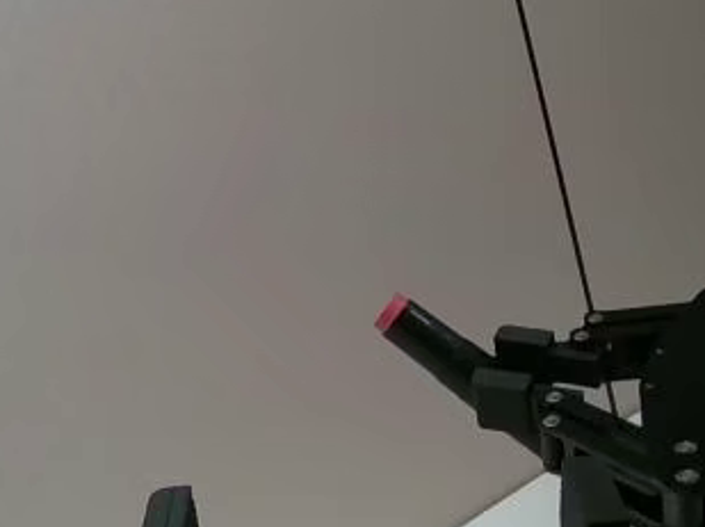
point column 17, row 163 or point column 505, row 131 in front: point column 17, row 163
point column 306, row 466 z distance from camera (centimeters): 51.0
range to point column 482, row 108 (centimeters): 52.3
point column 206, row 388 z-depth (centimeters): 47.3
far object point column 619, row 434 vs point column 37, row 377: point column 37, row 377
